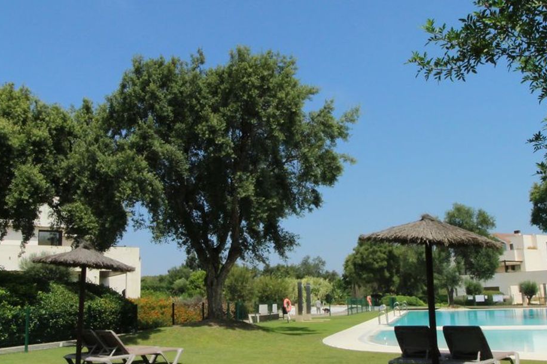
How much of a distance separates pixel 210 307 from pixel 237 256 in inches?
94.9

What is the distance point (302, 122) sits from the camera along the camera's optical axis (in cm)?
2367

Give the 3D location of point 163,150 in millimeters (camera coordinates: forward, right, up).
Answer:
(21824, -3973, 1084)

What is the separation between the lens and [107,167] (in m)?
20.2

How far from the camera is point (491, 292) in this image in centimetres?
6925

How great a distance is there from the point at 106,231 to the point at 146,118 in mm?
4689

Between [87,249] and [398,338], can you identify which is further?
[87,249]

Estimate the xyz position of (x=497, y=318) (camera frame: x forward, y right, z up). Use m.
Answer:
(36.10, 13.54, -8.32)

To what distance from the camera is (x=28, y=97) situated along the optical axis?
887 inches

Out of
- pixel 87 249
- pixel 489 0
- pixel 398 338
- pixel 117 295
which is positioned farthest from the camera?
pixel 117 295

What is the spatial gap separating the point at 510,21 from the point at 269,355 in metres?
12.1

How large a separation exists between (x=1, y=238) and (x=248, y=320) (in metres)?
13.8

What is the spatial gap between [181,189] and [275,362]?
1129 centimetres

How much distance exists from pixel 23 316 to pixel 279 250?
11942 millimetres

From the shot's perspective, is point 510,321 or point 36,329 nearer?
point 36,329

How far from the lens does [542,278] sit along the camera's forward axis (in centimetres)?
6633

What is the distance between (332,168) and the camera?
24.6 m

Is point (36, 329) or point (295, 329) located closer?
point (36, 329)

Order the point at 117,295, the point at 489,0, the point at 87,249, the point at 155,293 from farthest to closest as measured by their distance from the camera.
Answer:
the point at 155,293
the point at 117,295
the point at 87,249
the point at 489,0

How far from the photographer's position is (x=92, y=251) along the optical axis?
1273 cm

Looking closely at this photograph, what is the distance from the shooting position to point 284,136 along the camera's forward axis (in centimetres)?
2324

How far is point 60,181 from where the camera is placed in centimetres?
2141

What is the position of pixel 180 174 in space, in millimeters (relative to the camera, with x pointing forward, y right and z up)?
(23071, -3570, 259)
